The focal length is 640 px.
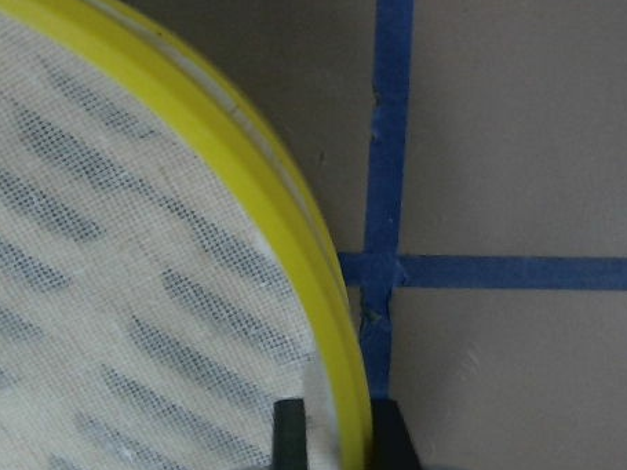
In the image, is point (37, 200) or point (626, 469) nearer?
point (37, 200)

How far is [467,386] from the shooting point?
201mm

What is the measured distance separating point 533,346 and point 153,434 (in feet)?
0.373

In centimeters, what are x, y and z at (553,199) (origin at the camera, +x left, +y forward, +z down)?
(-6.8, 18.5, -1.0)

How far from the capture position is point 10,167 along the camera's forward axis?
143mm

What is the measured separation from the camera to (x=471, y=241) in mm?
188

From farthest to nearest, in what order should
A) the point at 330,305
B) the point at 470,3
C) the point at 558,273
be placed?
the point at 558,273 > the point at 470,3 > the point at 330,305

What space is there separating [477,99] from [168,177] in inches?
3.46

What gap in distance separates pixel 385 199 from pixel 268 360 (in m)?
0.058

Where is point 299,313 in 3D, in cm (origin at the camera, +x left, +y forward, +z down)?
(0.3, 15.0, 1.8)

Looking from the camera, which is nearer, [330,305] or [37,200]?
[330,305]

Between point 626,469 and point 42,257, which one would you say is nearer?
point 42,257

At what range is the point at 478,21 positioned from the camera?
17.1 cm

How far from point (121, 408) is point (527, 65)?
140 mm

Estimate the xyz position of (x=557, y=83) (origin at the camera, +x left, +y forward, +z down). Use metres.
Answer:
(-0.066, 0.176, -0.041)

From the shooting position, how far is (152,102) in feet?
0.353

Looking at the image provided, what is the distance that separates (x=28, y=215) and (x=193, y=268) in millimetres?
40

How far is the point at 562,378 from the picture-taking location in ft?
0.661

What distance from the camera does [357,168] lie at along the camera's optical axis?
0.591ft

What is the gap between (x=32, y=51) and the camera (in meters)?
0.130

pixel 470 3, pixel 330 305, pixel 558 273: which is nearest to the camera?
pixel 330 305

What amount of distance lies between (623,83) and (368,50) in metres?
0.071

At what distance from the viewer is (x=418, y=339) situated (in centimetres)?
19.5
